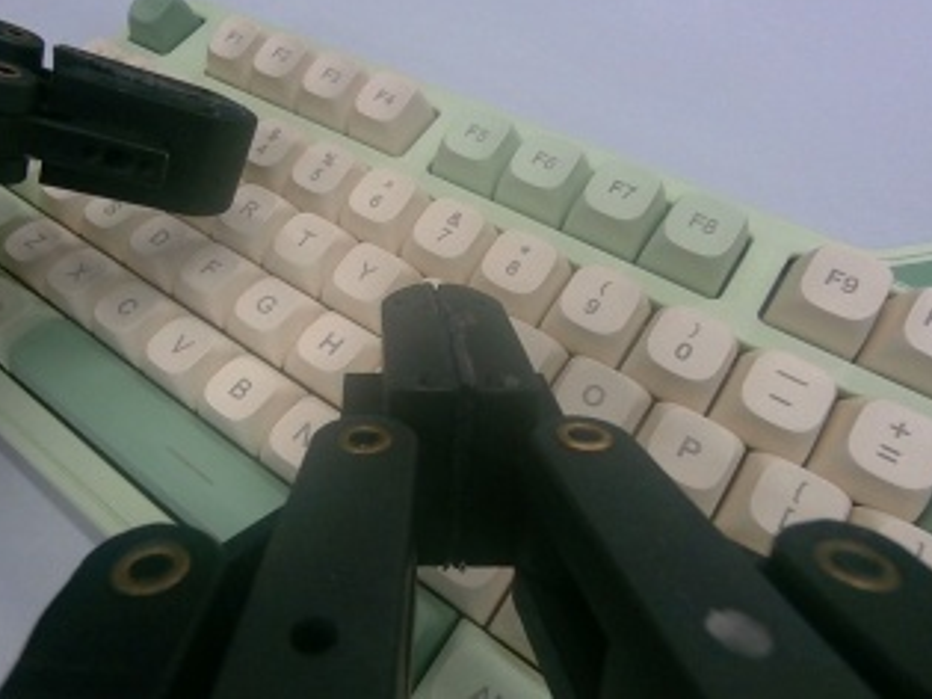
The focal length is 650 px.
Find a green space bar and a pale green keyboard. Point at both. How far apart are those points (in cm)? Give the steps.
Green space bar: pixel (193, 469), depth ≈ 12.8 cm
Pale green keyboard: pixel (149, 336), depth ≈ 14.6 cm
Offset in the image plane ≈ 3.1 cm
Depth offset = 14.6 - 12.8 = 1.8 cm
Total distance = √(offset in the image plane² + depth offset²) = √(3.1² + 1.8²) = 3.6 cm
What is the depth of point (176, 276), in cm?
15.4
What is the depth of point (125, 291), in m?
0.153
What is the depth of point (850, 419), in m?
0.115
